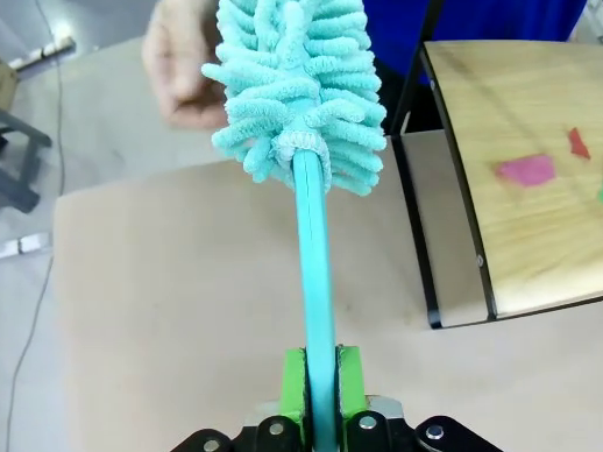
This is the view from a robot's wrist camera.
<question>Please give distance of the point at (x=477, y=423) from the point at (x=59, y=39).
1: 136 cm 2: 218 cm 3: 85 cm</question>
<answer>2</answer>
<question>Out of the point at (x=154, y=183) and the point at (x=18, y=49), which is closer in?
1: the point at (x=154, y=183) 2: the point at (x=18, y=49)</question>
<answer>1</answer>
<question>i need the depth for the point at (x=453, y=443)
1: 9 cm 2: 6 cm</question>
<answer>1</answer>
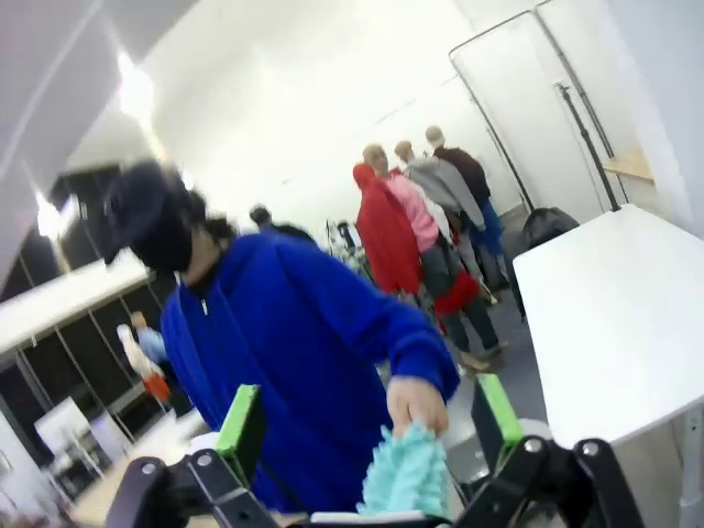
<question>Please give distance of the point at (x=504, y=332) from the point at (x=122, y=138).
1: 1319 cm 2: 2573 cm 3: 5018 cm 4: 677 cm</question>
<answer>4</answer>
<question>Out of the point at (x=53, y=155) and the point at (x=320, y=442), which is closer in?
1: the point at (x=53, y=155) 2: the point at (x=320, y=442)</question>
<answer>2</answer>
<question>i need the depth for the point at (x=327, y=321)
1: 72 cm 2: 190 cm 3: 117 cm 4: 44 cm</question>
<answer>1</answer>
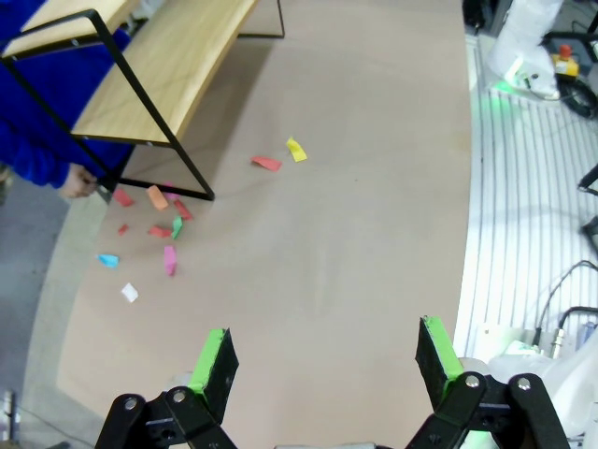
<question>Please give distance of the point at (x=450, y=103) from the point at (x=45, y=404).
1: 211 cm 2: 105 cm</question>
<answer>1</answer>
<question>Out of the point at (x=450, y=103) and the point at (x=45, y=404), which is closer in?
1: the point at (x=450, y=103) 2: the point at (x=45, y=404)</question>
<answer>1</answer>
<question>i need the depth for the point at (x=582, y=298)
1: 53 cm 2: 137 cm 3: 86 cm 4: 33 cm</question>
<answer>1</answer>
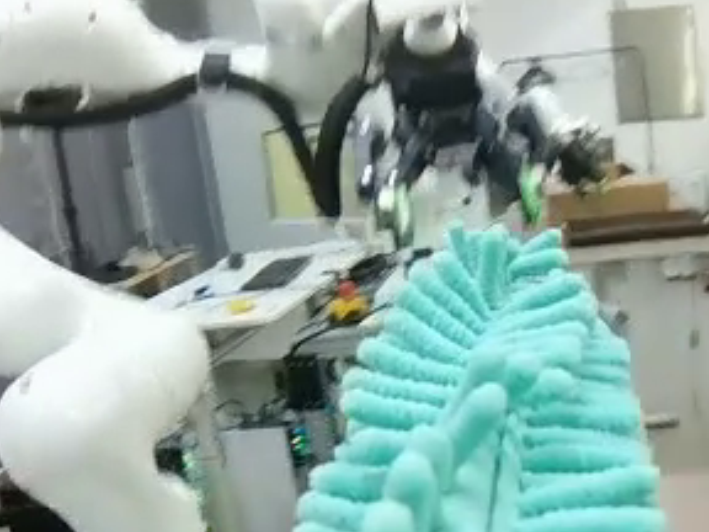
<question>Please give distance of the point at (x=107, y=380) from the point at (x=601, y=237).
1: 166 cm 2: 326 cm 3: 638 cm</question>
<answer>1</answer>
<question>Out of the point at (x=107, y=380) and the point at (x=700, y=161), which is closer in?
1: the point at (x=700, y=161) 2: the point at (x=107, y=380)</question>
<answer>2</answer>
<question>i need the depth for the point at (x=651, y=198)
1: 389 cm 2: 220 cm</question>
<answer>2</answer>
